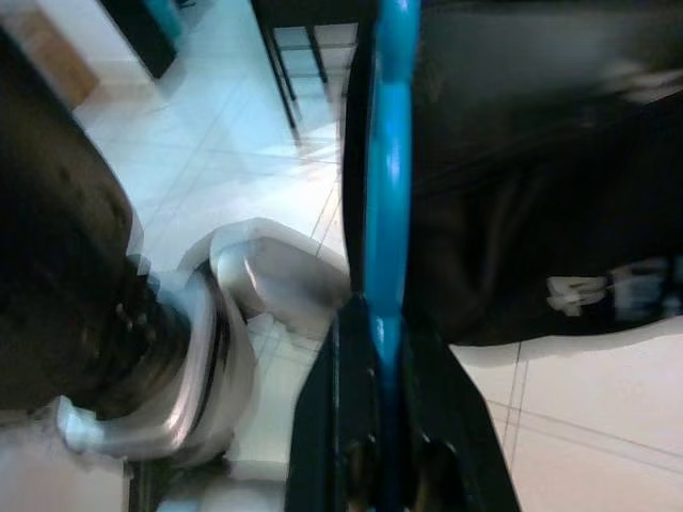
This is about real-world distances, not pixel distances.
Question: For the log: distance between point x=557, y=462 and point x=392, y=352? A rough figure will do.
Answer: roughly 897 millimetres

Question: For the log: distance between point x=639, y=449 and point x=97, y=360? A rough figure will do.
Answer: roughly 927 millimetres

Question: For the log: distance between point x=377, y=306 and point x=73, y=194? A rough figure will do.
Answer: roughly 129 millimetres

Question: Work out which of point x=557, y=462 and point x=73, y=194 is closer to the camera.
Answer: point x=73, y=194

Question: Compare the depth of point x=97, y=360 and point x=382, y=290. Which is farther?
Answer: Point x=97, y=360 is deeper.

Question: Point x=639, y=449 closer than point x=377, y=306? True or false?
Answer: false

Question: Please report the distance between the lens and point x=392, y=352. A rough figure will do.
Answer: Close to 81 millimetres.

